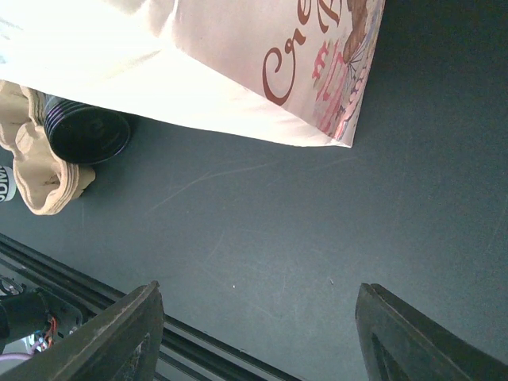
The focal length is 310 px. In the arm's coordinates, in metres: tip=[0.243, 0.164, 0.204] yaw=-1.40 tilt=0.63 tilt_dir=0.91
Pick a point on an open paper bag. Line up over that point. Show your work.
Open paper bag: pixel (262, 63)
Where the gripper would land: (359, 228)
Offset right in the image ≈ 0.000 m
Offset up in the image ≈ 0.073 m
Image right, in the arm's axes = (cos(yaw), sin(yaw)) = (cos(-1.40), sin(-1.40)) = (0.170, -0.985)
Image up, in the arm's axes = (-sin(yaw), cos(yaw)) = (0.985, 0.170)
Move = offset right × image right + offset up × image up = 0.000 × (0.170, -0.985) + 0.073 × (0.985, 0.170) = (0.072, 0.012) m
Goal = tip + move = (0.243, 0.164) + (0.072, 0.012) = (0.315, 0.176) m
Length of the move = √(0.072² + 0.012²) = 0.073 m
Lined up already (within 0.02 m)? 0.073 ≥ 0.02, so no
